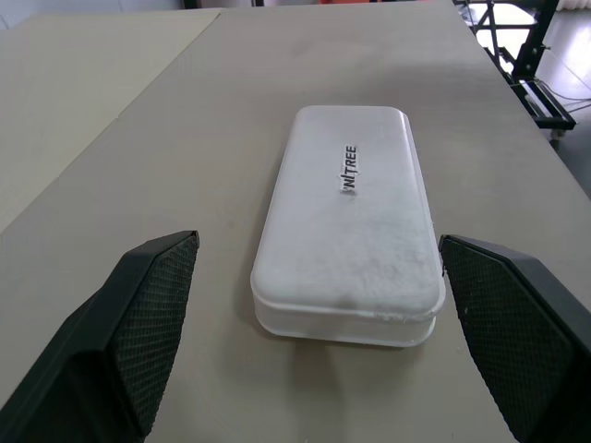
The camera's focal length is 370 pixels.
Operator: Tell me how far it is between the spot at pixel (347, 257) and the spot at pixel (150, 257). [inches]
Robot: 3.9
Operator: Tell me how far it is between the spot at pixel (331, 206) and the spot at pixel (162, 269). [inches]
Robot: 4.7
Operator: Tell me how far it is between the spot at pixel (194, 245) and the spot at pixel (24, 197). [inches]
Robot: 9.1
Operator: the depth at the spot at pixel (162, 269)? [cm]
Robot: 7.6
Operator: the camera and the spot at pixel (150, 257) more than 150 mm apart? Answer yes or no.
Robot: No.
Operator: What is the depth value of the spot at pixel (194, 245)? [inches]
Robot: 4.0
